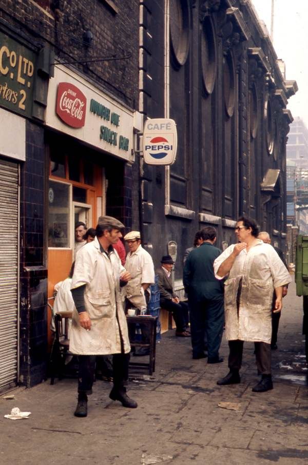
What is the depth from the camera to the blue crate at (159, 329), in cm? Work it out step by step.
Edge pixels: (158, 318), (158, 341)
Physical size across the view: about 39.0 cm
Apparent size = 341 - 318 = 23 px
Focal length: about 690 px
Depth = focal length * physical size / apparent size = 690 * 39.0 / 23 = 1170.0 cm
